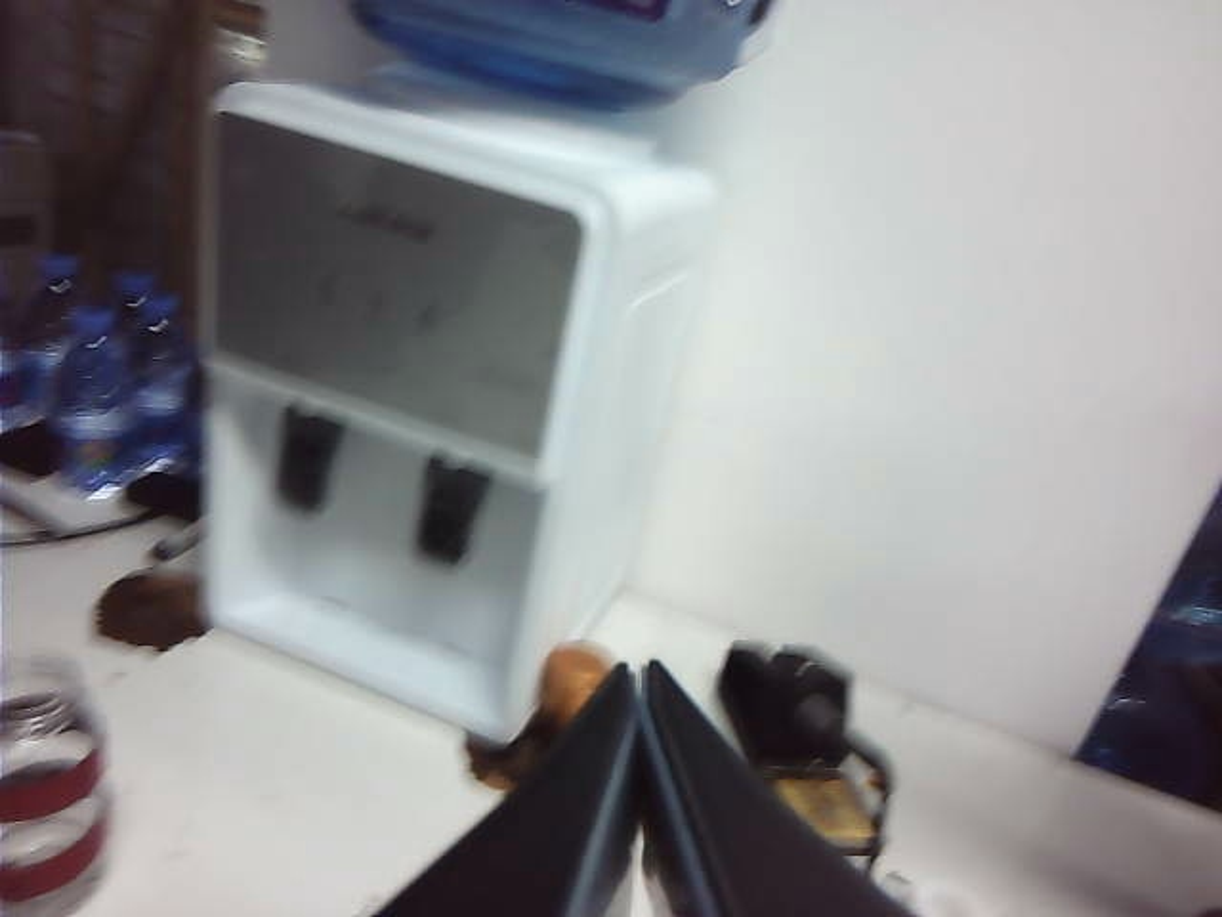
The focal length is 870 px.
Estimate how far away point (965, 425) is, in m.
0.674
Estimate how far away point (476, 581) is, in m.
0.595
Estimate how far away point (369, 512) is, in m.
0.602
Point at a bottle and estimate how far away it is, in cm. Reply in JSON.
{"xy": [90, 405], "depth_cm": 74.7}
